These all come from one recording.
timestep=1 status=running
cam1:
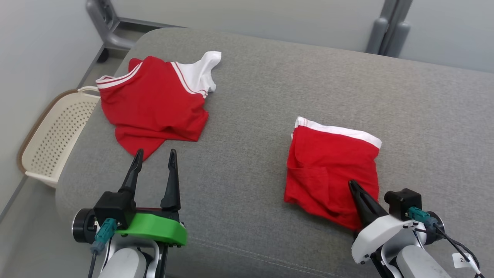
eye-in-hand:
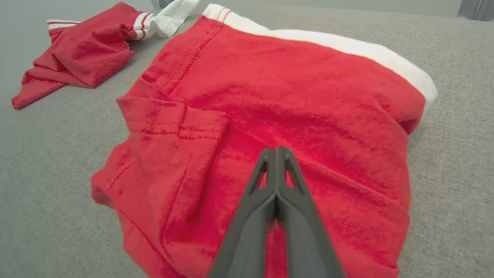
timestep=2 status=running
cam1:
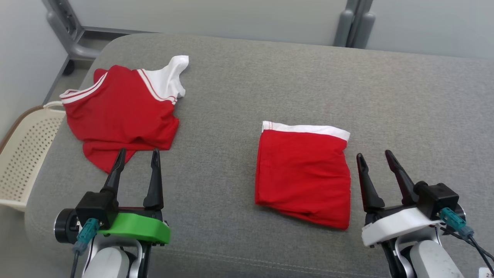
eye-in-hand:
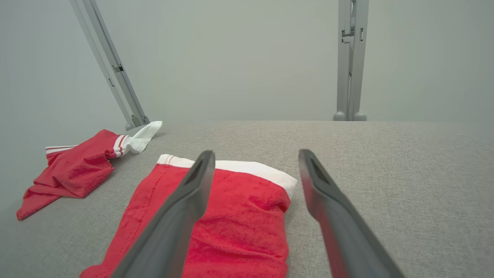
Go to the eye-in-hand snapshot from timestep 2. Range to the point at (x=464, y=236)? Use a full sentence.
The range from the camera to the point at (x=464, y=236) is 182 mm.
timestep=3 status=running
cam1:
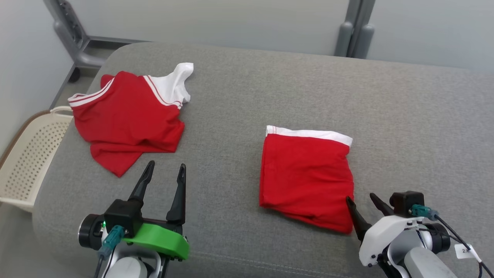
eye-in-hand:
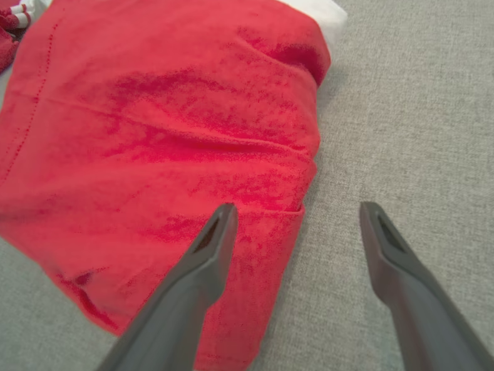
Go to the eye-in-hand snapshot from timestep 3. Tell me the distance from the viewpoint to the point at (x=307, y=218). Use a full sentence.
The point at (x=307, y=218) lies at roughly 143 mm from the camera.
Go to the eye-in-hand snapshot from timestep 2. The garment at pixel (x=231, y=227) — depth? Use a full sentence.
The garment at pixel (x=231, y=227) has a depth from the camera of 188 mm.
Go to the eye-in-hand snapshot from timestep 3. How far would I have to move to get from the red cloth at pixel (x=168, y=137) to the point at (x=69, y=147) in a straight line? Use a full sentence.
The red cloth at pixel (x=168, y=137) and the point at (x=69, y=147) are 50 mm apart.
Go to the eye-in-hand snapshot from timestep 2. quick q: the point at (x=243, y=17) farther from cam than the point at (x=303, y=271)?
Yes.
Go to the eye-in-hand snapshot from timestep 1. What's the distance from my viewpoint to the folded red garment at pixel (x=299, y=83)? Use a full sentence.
Relative to the camera, the folded red garment at pixel (x=299, y=83) sits at a depth of 138 mm.
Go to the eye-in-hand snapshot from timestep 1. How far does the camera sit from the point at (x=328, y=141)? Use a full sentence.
From the lens, the point at (x=328, y=141) is about 126 mm away.
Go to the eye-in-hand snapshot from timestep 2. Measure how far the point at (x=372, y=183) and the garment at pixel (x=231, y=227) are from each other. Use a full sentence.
The point at (x=372, y=183) and the garment at pixel (x=231, y=227) sit about 181 mm from each other.
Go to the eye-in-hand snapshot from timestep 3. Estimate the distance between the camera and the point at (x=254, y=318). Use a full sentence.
The estimated depth of the point at (x=254, y=318) from the camera is 115 mm.
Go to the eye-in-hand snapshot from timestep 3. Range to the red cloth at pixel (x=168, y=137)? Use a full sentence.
The red cloth at pixel (x=168, y=137) is at a depth of 142 mm.
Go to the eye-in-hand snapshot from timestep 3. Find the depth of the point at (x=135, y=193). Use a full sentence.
The point at (x=135, y=193) sits 137 mm from the camera.
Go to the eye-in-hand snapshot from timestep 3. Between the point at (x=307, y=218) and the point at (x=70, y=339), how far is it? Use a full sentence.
From the point at (x=70, y=339) to the point at (x=307, y=218) it is 132 mm.
